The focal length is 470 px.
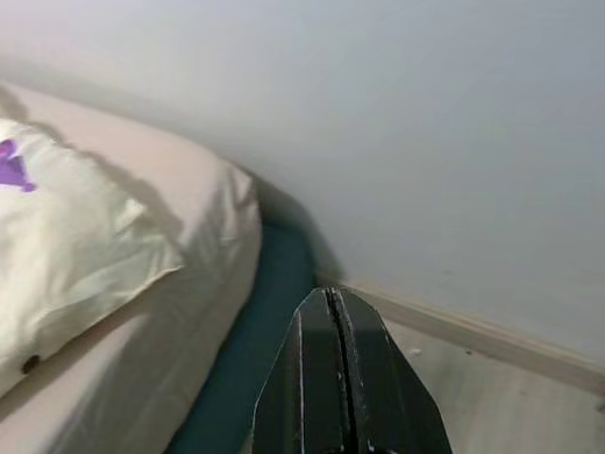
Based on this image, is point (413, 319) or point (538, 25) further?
point (413, 319)

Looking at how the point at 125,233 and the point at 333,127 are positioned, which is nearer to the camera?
the point at 125,233

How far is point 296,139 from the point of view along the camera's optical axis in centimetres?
57.3

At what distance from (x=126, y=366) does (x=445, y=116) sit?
0.387 m

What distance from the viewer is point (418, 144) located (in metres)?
0.493

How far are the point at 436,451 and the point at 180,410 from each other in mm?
539

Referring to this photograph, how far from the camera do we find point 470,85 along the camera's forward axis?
41.4cm

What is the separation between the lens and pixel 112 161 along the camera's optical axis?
58.3cm

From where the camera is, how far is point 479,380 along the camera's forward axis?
742mm

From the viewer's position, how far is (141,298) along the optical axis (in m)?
0.459

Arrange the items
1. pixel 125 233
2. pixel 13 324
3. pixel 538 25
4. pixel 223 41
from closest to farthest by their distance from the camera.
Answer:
pixel 538 25
pixel 13 324
pixel 125 233
pixel 223 41

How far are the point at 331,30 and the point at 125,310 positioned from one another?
1.067 feet

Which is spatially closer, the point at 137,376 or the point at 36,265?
the point at 36,265

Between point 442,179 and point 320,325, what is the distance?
459 mm

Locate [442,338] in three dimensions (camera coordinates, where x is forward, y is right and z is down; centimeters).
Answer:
(78.3, 23.2, 18.5)

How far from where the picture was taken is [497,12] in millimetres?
356

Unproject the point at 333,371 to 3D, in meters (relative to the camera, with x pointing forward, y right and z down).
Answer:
(0.076, 0.005, 0.023)

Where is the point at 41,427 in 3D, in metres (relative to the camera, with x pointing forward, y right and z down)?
(0.402, -0.229, 0.176)

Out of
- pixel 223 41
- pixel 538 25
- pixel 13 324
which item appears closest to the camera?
pixel 538 25

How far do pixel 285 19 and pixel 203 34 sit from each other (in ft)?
0.362

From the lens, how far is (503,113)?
42.1cm

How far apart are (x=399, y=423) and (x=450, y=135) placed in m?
0.434

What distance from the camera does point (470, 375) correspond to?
29.46 inches
